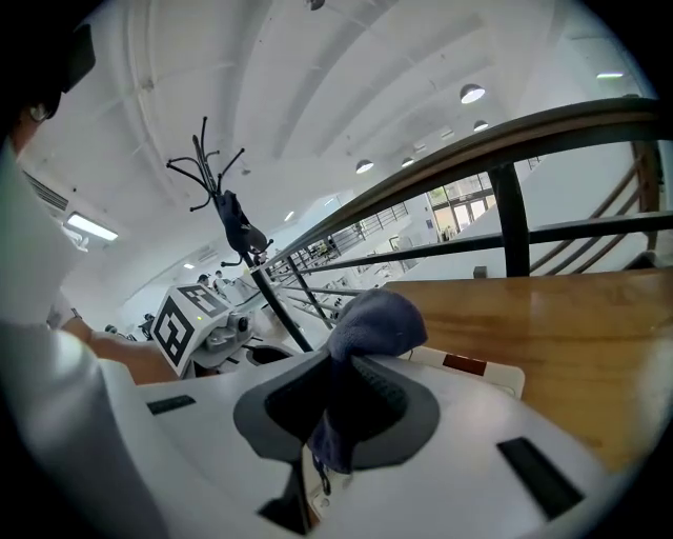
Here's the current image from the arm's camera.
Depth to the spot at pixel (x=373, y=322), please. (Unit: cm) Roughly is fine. 10 centimeters.
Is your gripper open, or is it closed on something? Closed on something
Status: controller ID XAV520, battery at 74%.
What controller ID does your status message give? XAV520
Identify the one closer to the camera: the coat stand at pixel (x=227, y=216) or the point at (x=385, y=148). The coat stand at pixel (x=227, y=216).
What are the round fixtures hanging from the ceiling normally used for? Lighting the room
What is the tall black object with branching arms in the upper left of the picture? It is a coat stand.
